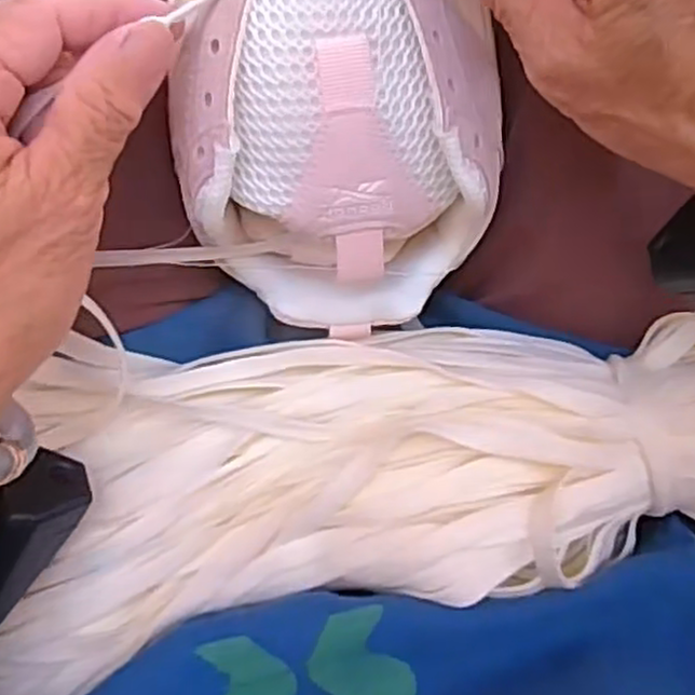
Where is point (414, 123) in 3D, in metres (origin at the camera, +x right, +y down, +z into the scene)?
(0.021, -0.068, 0.224)

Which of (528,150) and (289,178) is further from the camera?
(528,150)

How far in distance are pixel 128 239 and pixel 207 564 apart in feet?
0.37

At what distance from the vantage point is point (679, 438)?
0.880 ft

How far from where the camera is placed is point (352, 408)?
0.904 feet

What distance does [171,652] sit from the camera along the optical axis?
269mm

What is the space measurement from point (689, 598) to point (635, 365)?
76 millimetres

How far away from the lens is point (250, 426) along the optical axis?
27.7 centimetres

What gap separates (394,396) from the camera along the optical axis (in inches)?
10.80

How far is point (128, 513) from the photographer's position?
280mm

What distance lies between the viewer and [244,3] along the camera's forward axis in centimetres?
19.9

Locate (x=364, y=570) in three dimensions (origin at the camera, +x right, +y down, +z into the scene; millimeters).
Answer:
(6, 70, 271)

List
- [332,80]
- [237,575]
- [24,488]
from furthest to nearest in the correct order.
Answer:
1. [237,575]
2. [24,488]
3. [332,80]

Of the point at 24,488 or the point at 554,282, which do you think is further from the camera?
the point at 554,282

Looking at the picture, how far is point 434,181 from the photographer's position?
0.23m

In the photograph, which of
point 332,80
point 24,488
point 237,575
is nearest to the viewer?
point 332,80

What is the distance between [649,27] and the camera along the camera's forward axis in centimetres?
15.9

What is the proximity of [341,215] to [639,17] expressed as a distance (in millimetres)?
103

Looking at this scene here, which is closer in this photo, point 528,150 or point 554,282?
point 528,150

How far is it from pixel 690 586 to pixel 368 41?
0.21 meters

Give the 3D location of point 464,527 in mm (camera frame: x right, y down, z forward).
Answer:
(38, 55, 261)

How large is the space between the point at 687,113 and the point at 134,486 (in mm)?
214
